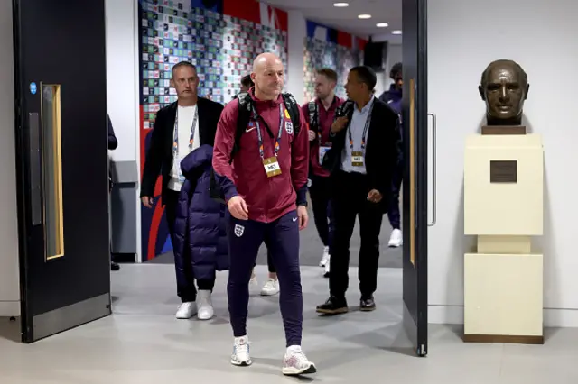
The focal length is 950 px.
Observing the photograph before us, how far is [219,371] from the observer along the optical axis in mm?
4934

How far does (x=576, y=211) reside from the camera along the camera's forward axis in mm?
5797

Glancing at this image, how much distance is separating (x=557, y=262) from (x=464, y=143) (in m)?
0.93

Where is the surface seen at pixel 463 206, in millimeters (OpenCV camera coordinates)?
(1067, 91, 5812)

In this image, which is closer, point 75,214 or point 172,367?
point 172,367

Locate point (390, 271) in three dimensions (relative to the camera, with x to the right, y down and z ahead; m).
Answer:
(0.87, 0.68, 8.16)

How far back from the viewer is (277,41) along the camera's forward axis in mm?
14000

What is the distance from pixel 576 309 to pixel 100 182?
10.2 ft

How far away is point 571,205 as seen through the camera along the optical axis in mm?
5797

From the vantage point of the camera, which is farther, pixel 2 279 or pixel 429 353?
pixel 2 279

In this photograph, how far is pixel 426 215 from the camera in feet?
16.5

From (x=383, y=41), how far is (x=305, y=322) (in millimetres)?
17311

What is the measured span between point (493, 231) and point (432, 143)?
0.75 meters

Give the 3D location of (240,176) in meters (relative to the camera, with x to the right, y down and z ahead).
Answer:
(-0.25, -0.08, 4.84)

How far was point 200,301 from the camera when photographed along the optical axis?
6309 millimetres

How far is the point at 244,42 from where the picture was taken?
11867 millimetres

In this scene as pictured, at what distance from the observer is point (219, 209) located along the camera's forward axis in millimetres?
6195

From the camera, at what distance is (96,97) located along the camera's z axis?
615cm

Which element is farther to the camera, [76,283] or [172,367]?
[76,283]

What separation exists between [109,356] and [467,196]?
86.9 inches

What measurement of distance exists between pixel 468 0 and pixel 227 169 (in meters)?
2.06
